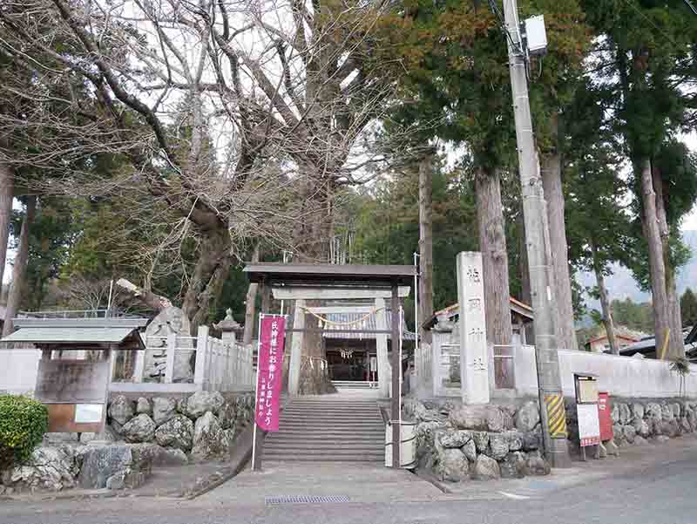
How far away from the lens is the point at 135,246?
15367 mm

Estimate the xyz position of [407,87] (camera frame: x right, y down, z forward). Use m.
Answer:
(1.41, -4.17, 11.92)

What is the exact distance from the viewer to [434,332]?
559 inches

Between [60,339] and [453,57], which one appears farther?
[453,57]

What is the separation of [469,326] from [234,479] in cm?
479

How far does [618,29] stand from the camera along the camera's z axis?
490 inches

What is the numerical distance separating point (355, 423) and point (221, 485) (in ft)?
17.7

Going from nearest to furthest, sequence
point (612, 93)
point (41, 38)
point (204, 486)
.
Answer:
1. point (204, 486)
2. point (41, 38)
3. point (612, 93)

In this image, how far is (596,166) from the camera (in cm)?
2025

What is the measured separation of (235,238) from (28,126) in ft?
16.5

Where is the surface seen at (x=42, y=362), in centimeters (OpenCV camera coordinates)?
(-489, 160, 795)

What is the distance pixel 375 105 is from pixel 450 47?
101 inches

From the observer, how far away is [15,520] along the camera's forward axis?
5.14 metres

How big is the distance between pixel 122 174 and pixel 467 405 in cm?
936

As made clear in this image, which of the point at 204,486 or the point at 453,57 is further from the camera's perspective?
the point at 453,57

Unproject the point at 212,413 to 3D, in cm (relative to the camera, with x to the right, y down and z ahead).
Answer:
(-262, 292, 959)

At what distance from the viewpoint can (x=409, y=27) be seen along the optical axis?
11.6 m

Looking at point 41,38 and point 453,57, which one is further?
point 453,57

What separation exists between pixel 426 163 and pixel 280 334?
1301cm

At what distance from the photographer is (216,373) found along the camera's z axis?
1078 cm

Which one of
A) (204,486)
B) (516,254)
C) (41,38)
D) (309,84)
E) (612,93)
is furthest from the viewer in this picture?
(516,254)

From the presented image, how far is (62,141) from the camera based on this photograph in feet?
36.0

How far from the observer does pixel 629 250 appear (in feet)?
71.2
